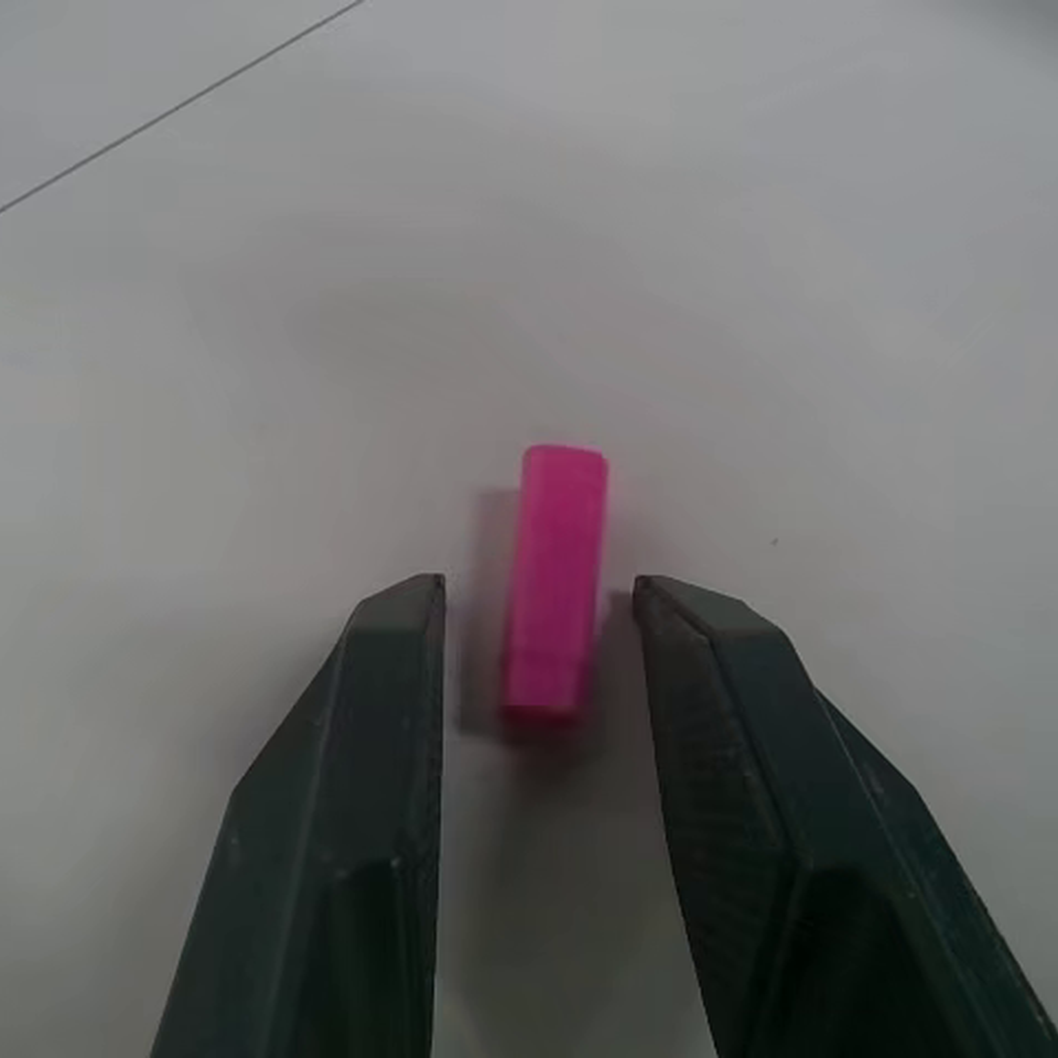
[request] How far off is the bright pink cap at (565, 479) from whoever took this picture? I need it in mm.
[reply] 97
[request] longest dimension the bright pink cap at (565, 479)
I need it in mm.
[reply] 31
